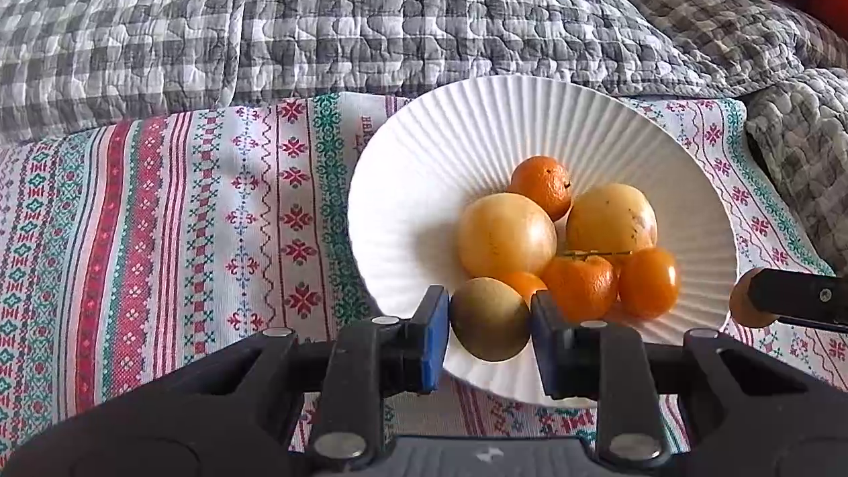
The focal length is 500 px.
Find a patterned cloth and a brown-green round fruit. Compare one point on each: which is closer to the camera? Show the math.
Patterned cloth: pixel (125, 251), depth ≈ 22.6 cm
Brown-green round fruit: pixel (490, 314), depth ≈ 14.6 cm
Compare the depths: 14.6 < 22.6
Answer: brown-green round fruit
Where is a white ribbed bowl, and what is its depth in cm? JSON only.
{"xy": [453, 148], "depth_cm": 29.1}
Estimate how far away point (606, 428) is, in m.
0.07
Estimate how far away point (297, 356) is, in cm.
9.3
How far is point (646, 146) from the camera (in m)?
0.31
